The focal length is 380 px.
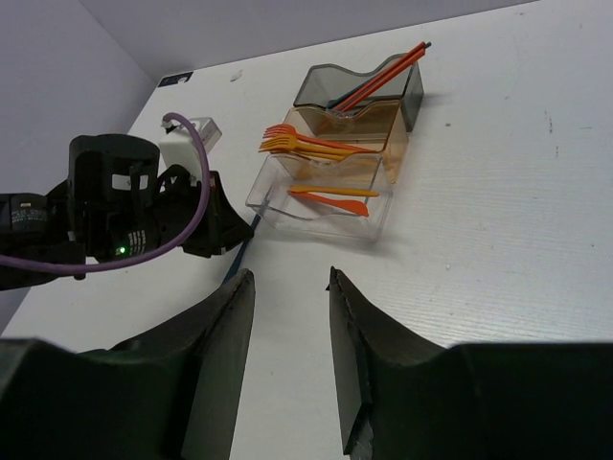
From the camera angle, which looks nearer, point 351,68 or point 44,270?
point 44,270

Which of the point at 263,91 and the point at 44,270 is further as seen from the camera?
the point at 263,91

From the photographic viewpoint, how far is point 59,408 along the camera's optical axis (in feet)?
0.12

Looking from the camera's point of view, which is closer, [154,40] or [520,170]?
[520,170]

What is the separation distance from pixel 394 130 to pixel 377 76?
0.11 metres

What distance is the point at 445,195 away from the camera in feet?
1.39

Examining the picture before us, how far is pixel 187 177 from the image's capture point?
1.289 feet

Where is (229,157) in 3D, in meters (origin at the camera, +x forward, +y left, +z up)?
(0.636, 0.131, 0.132)

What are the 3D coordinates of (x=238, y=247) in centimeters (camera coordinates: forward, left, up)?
(52.3, 9.4, -1.7)

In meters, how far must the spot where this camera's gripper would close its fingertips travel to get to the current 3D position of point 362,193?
0.25

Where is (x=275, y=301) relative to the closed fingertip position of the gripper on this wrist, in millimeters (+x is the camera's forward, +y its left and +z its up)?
(304, 32, -63)

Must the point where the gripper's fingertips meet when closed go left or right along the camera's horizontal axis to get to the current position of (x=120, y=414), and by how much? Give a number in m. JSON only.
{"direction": "left", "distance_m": 0.019}

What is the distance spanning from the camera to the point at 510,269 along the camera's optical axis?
35.5cm

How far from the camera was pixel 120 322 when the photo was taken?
55.5cm

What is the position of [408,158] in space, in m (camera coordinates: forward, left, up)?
(0.474, -0.129, 0.097)

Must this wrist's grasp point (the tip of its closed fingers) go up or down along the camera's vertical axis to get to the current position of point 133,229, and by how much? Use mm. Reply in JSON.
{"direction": "up", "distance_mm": 22}

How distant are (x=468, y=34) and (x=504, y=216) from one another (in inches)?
12.17

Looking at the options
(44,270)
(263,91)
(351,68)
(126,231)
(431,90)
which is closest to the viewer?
(44,270)

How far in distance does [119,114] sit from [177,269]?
53.0 cm

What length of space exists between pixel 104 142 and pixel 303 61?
47.2cm

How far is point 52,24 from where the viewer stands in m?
0.75

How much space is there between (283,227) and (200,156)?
16.8 centimetres

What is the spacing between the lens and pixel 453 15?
564 millimetres

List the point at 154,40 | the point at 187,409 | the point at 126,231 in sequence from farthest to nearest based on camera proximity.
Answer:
the point at 154,40 > the point at 126,231 > the point at 187,409

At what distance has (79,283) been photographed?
65.0cm

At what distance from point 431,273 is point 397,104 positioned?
20.4 cm

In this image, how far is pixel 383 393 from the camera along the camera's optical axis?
2.06 inches
